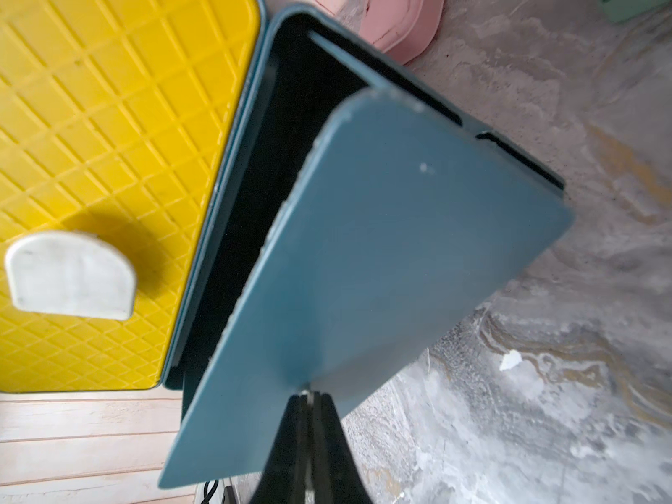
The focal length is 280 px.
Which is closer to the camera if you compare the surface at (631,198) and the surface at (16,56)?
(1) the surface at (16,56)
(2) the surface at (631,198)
1
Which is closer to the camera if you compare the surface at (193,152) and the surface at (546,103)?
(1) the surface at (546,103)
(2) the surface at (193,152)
2
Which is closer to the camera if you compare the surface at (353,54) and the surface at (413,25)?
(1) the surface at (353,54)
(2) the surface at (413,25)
1
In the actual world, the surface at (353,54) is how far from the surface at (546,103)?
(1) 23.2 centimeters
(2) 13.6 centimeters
2
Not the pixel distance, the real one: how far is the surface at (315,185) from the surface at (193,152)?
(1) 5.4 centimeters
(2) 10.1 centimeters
1
